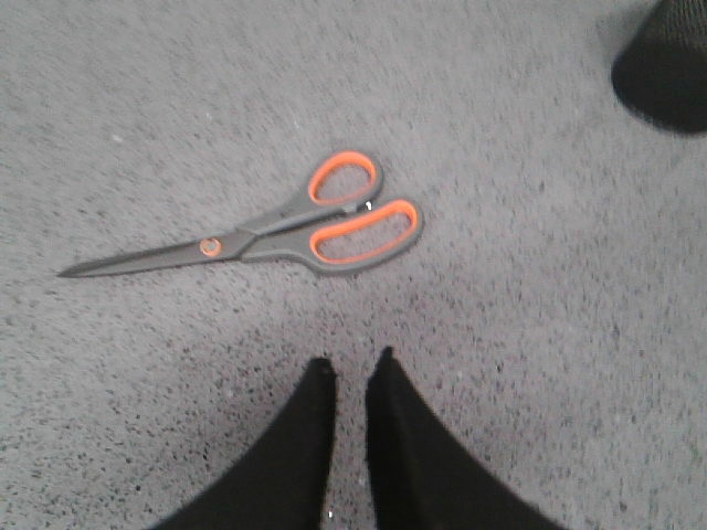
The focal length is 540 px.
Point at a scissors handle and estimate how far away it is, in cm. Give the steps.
Position in the image: (298, 245)
Endpoints: (328, 224), (342, 272)
Size in the image = √((342 - 328)² + (272 - 224)²) = 50 px
Actual size ≈ 2.9 cm
Distance = focal length × actual size / size in the image = 540 × 2.9 / 50 = 31.3 cm
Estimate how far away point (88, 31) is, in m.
0.37
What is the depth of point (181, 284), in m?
0.30
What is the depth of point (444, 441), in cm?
8.2
